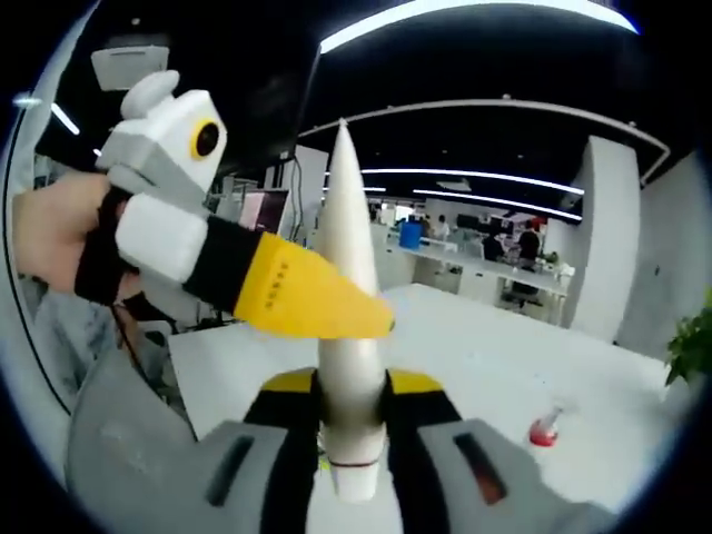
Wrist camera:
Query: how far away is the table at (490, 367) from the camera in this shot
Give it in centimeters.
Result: 47.6 centimeters.
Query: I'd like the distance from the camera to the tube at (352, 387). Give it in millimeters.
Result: 84 millimeters.
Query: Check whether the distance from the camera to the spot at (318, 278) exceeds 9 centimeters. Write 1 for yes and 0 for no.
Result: 0
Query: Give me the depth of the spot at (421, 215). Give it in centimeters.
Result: 538.4 centimeters.
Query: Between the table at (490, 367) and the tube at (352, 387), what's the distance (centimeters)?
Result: 56.4 centimeters.
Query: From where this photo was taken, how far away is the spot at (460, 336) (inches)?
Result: 25.7 inches.
